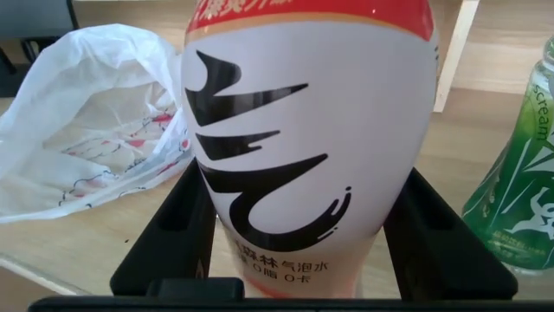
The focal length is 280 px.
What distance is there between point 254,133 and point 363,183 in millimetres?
31

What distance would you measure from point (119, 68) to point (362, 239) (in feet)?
1.707

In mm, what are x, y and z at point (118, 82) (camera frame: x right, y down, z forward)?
(-279, -128, 503)

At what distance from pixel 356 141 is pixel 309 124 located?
1.2cm

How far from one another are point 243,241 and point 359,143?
47 millimetres

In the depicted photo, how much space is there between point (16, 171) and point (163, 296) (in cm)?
40.6

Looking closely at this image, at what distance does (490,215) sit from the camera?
214 millimetres

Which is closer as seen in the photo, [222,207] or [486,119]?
[222,207]

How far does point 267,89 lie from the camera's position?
0.061m

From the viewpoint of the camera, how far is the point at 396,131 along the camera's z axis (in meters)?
0.070

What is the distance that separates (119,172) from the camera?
363 millimetres

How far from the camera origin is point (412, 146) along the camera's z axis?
0.076 m

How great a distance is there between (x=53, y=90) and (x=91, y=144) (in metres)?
0.102

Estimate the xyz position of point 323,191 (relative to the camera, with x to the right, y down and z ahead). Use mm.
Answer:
(12, 9, 72)

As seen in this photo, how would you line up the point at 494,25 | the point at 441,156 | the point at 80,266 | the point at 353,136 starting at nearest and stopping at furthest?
the point at 353,136 → the point at 80,266 → the point at 441,156 → the point at 494,25

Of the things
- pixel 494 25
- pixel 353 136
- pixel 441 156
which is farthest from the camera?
pixel 494 25

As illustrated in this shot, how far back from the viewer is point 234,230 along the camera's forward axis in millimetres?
87

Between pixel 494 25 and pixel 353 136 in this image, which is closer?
pixel 353 136

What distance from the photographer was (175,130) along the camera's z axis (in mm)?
371

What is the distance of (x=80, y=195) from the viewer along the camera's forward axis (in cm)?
32.8

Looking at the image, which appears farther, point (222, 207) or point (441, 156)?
point (441, 156)

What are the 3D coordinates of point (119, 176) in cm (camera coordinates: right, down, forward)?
(-19.4, 2.6, 35.4)

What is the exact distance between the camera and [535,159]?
17.6 centimetres
